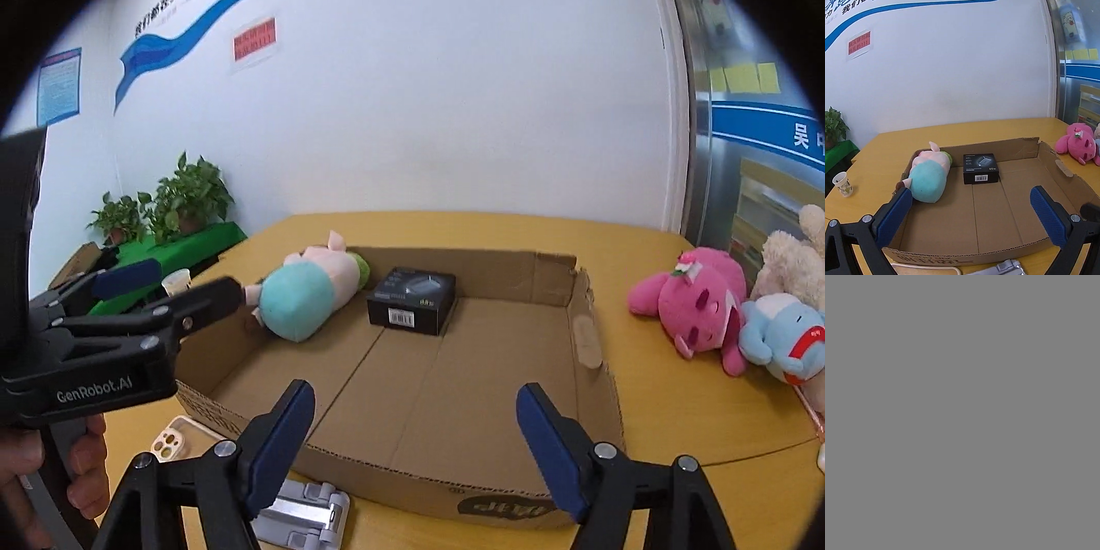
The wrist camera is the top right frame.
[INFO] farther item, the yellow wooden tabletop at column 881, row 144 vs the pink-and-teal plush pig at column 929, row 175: The yellow wooden tabletop
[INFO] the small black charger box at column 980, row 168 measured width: 9.9 cm
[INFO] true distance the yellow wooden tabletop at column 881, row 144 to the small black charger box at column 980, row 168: 65.5 cm
